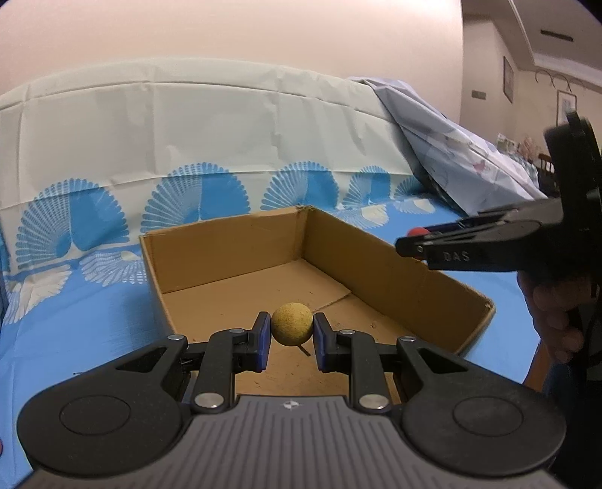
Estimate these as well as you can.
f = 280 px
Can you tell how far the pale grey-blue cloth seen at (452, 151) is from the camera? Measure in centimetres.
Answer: approximately 88.1 centimetres
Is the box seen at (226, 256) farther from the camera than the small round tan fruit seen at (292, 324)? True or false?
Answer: true
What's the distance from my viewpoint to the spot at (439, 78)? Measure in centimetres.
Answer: approximately 131.4 centimetres
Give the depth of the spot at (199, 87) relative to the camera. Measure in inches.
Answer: approximately 21.0 inches
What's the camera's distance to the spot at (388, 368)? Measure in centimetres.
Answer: approximately 9.5 centimetres
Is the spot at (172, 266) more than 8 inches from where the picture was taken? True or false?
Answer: true
